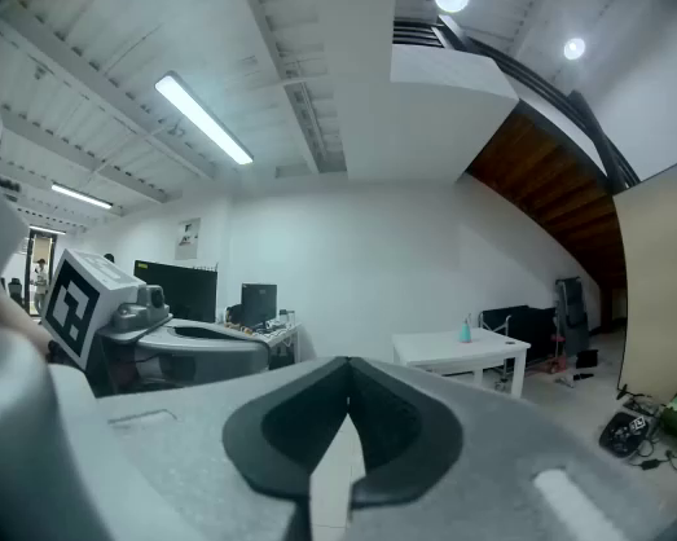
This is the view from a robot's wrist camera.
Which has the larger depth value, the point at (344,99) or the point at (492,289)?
The farther one is the point at (492,289).

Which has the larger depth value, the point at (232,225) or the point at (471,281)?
The farther one is the point at (232,225).

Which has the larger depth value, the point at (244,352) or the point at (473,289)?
The farther one is the point at (473,289).

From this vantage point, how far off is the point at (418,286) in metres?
I'd estimate 2.18 m.

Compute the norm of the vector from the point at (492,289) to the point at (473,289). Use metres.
Roughly 0.29 m in a straight line.

